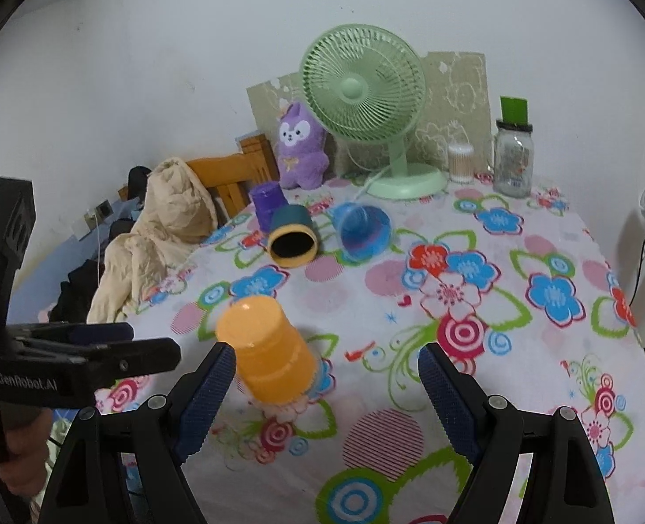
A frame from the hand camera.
the point at (436, 206) or the point at (192, 326) farther away = the point at (436, 206)
the point at (228, 261) or the point at (134, 374) farther away = the point at (228, 261)
the point at (307, 158) or the point at (535, 403) farther away = the point at (307, 158)
the point at (494, 236) depth = 33 cm
